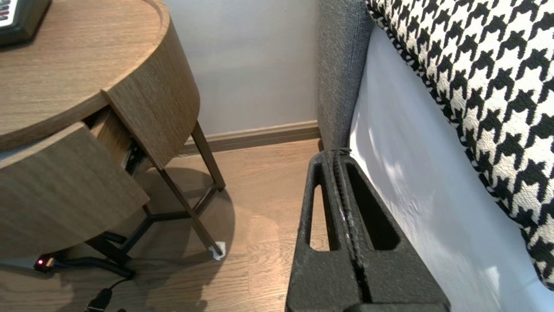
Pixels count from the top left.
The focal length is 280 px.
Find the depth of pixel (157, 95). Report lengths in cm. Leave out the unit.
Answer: 39.1
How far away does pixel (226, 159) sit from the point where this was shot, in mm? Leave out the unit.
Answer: 1042
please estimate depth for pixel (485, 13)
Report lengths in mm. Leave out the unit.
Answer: 229
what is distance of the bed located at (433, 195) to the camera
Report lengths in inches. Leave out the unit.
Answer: 13.3
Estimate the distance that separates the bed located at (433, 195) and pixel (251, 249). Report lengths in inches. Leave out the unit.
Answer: 22.7
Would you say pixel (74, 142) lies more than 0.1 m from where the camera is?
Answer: Yep
